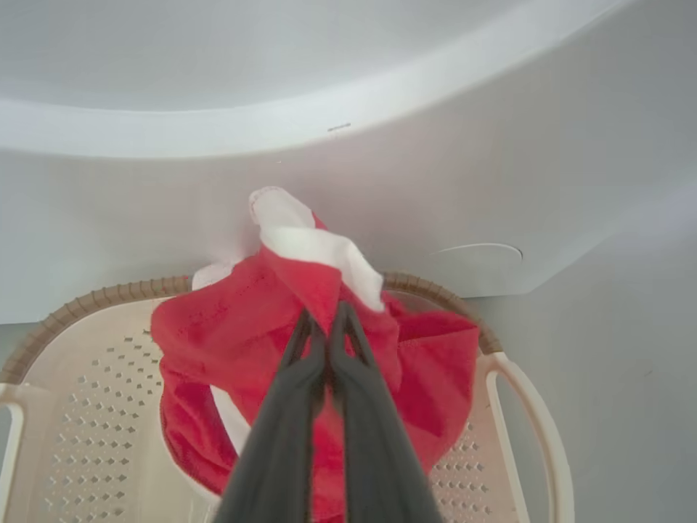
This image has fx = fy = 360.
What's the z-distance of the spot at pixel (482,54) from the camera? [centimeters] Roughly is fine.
13cm
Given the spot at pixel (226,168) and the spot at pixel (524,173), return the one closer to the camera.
The spot at pixel (226,168)
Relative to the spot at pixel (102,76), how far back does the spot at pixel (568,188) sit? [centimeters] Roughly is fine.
8cm
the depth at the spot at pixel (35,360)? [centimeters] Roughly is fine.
21cm
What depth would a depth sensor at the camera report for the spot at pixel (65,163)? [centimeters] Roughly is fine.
15cm
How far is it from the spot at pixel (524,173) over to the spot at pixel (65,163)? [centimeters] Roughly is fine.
23cm
